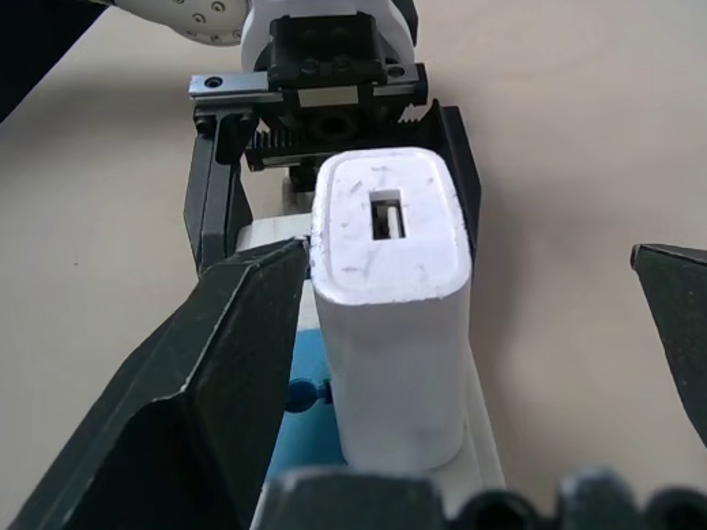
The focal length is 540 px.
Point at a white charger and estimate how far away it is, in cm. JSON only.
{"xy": [391, 301], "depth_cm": 7.9}
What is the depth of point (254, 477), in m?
0.075
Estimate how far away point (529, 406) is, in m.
0.151
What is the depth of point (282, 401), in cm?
9.2
